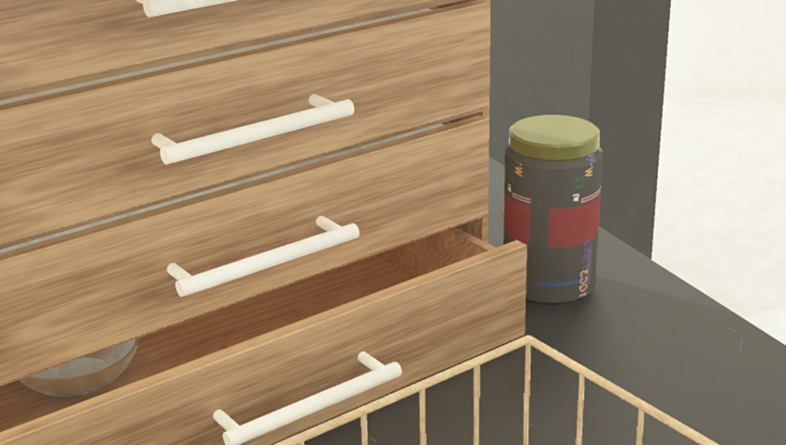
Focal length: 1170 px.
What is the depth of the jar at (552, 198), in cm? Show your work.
Actual span: about 16.5 cm
Opposite edges: (551, 304), (554, 115)
Span in pixels = sqrt((554 - 551)^2 + (304 - 115)^2) = 189 px
Distance from the camera = focal length * actual span / span in pixels = 1170 * 16.5 / 189 = 102.1 cm
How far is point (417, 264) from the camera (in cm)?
105.3
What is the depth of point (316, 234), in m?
0.861
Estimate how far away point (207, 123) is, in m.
0.774
